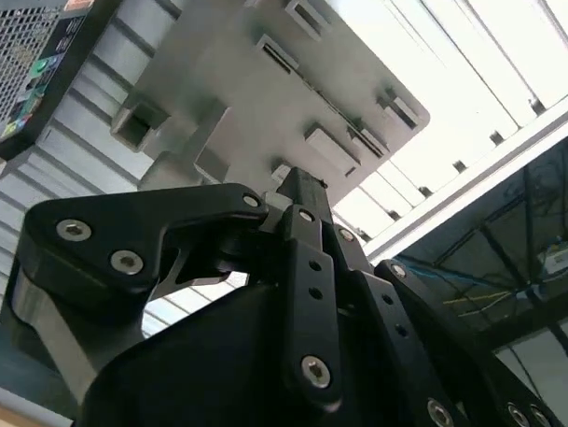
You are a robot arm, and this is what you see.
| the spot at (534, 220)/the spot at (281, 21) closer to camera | the spot at (281, 21) |
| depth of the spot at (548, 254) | 1.39 m |
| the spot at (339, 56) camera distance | 0.30 m |
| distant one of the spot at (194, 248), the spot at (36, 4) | the spot at (36, 4) |
